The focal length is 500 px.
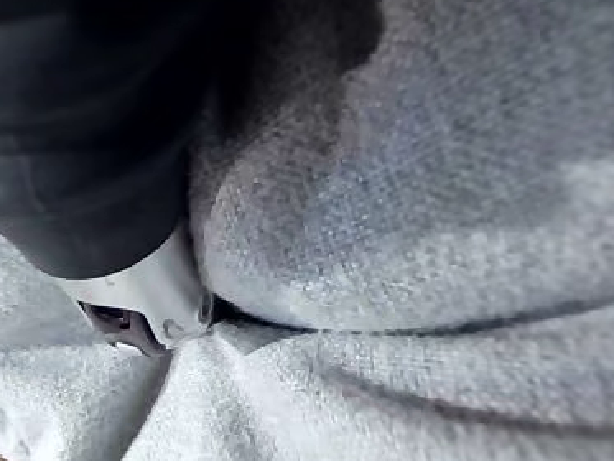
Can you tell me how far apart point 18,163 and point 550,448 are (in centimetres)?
7.5

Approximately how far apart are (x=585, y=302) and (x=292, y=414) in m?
0.042

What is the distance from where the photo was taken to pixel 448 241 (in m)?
0.071

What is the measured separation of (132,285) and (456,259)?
47 mm

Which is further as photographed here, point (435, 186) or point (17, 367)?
point (17, 367)

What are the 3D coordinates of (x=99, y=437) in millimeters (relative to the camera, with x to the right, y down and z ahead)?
(-47, 47, 108)

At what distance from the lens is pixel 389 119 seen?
69 millimetres

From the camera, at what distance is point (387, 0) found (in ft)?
0.220

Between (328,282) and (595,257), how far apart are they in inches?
1.24

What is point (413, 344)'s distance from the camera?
0.241 ft

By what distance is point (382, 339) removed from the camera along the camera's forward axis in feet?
0.241

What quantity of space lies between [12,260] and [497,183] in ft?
0.267

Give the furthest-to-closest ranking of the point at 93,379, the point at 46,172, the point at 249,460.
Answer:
the point at 93,379 > the point at 249,460 > the point at 46,172

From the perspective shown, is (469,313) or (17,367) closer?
(469,313)

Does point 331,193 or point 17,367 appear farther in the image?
point 17,367

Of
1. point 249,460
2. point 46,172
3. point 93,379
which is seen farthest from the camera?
point 93,379

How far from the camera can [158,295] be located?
0.080m

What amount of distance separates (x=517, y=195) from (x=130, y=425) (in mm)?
92

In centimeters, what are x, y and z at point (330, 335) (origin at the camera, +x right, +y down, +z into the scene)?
(0.3, 1.5, 7.6)

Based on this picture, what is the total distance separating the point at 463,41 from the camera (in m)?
0.067

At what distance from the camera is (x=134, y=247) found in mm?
69

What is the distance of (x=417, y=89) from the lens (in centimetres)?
6.9

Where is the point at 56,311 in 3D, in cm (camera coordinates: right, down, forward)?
(-5.1, 1.7, 9.6)
